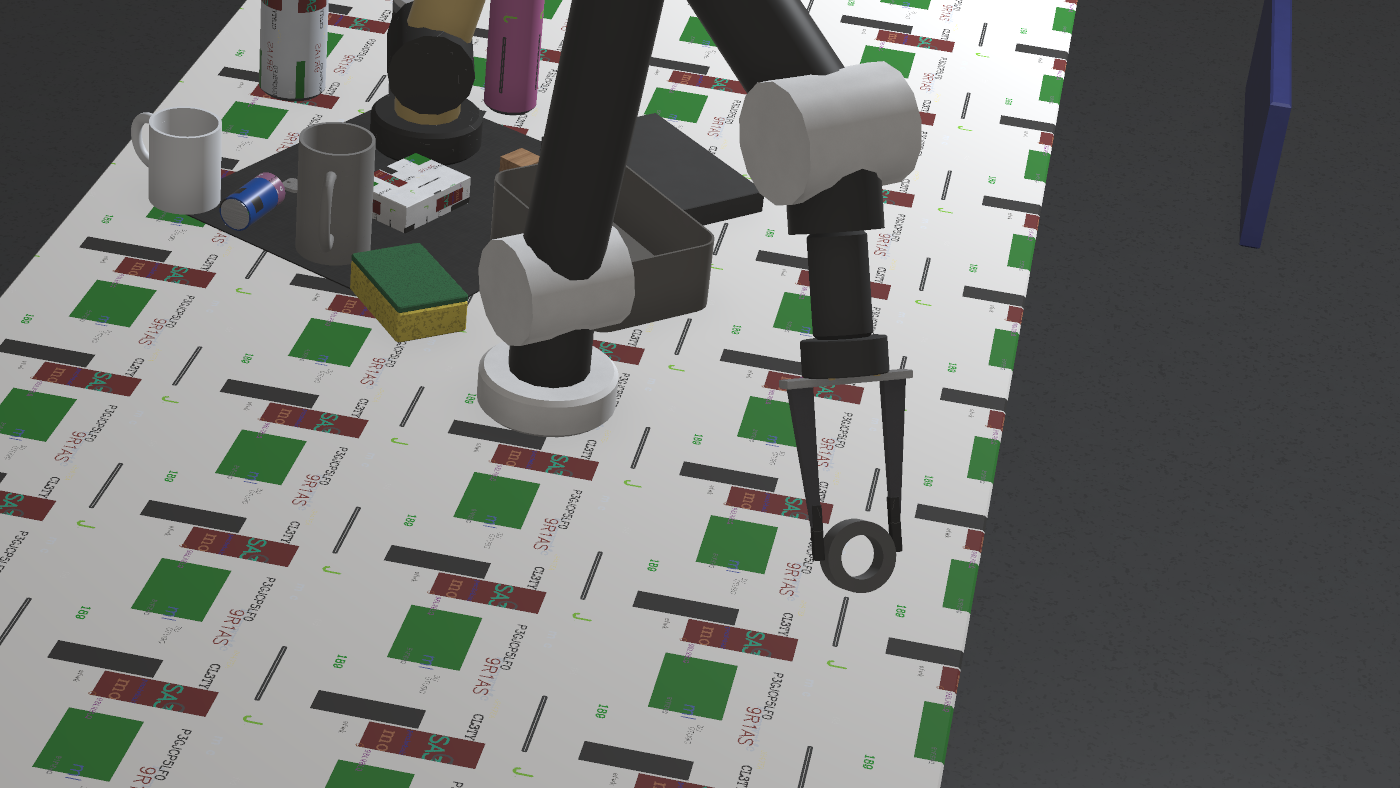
**From where the camera sits, does the box @ 417,192 lie nearer than point 910,76?**
yes

**What's the depth to point 577,24? Tell me briefly.**
The distance between the lens and point 577,24 is 2.20 metres.

**Between the box @ 417,192 and the battery @ 252,201, what's the distance? Tell me briefly.**
The distance of the box @ 417,192 from the battery @ 252,201 is about 0.15 metres.

**If you measured straight from the mug @ 181,158 to point 901,267 with a ruler, what would you get? Tell me briefly.**
The mug @ 181,158 and point 901,267 are 0.67 metres apart.

**Straight-line distance, the sponge @ 408,292 to point 682,408? Tell me briefly.**
The 3D distance between the sponge @ 408,292 and point 682,408 comes to 0.26 metres.

